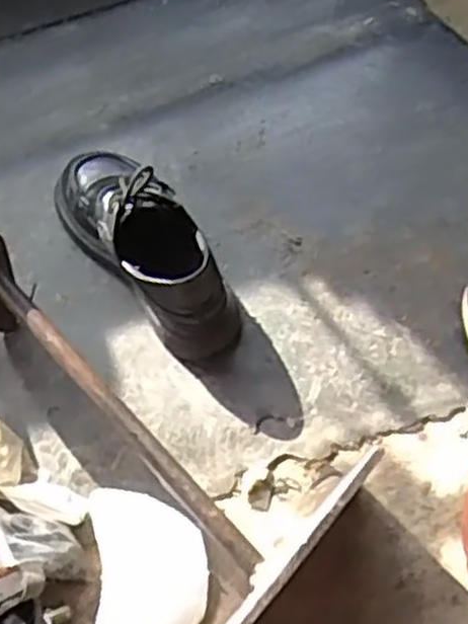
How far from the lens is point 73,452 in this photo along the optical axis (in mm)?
718

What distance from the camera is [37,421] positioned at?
2.393 ft

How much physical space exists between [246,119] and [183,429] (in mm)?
338

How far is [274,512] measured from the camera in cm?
70.4

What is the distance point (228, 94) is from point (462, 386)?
15.15 inches

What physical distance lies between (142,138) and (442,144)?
301 millimetres

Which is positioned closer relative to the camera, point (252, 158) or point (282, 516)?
point (282, 516)

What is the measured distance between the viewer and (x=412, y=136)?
32.45 inches

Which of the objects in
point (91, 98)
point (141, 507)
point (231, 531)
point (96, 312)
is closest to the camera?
point (231, 531)

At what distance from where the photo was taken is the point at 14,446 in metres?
0.709

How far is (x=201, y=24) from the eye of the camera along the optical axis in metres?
0.895

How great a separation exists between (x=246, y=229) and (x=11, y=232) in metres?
0.236

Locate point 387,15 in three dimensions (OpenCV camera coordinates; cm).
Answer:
(16.1, -31.4, 86.3)

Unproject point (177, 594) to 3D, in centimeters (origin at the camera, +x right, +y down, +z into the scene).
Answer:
(-4.6, 22.1, 66.2)

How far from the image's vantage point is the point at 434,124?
826 mm

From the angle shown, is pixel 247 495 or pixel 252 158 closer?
pixel 247 495

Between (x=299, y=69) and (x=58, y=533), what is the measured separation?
1.738 feet

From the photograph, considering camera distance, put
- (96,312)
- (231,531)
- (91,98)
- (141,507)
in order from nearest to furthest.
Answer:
(231,531) → (141,507) → (96,312) → (91,98)

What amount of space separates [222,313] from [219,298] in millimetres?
18

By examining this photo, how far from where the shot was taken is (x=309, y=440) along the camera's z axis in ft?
2.374

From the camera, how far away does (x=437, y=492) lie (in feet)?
2.298

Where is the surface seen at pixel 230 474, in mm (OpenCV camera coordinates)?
(-5, 138, 715)
